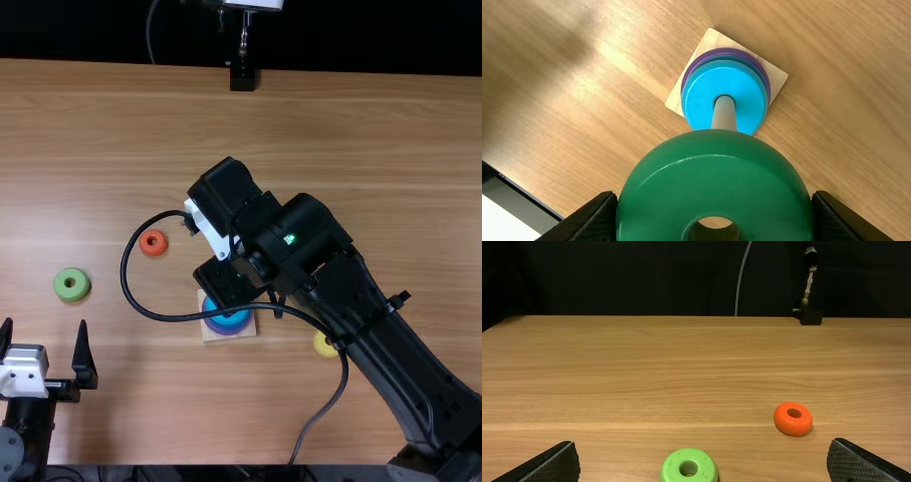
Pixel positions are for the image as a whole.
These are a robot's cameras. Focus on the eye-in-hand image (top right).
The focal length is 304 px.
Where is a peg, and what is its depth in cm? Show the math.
Location: (724, 113)
Opposite edges: (713, 111), (735, 113)
Span in pixels = sqrt((735 - 713)^2 + (113 - 111)^2) = 22 px
Real span ≈ 1.3 cm
Depth = focal length * real span / span in pixels = 304 * 1.3 / 22 = 18.0 cm
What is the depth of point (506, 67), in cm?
29.9
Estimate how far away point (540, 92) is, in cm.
30.3
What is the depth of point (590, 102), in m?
0.30
